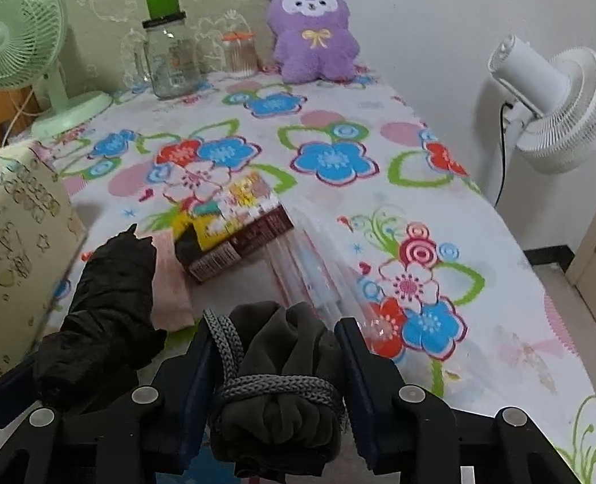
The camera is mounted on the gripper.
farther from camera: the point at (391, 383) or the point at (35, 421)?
The point at (391, 383).

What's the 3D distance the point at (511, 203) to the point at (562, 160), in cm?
46.0 cm.

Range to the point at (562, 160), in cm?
49.1 cm.

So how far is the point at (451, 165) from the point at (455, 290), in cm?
15.7 cm.

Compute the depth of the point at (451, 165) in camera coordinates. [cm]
31.1 cm.

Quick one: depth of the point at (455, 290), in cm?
20.3 cm.

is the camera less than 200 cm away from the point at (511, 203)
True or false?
True.

